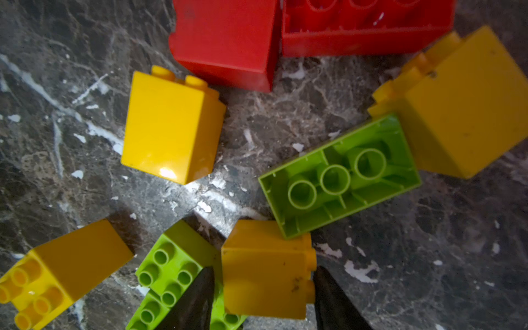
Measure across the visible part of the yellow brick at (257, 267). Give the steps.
Physical span ≈ 4.1 cm
Opposite edges: (222, 265), (312, 272)
Span in pixels = √((312 - 222)² + (272 - 265)²) = 90 px
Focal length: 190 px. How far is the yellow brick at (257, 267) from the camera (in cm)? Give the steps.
Distance = focal length · physical span / span in pixels = 190 · 4.1 / 90 = 8.7 cm
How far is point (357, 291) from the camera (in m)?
0.113
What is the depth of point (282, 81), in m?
0.101
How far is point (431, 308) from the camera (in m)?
0.109
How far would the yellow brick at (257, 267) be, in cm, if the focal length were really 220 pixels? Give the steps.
Distance = focal length · physical span / span in pixels = 220 · 4.1 / 90 = 10.0 cm
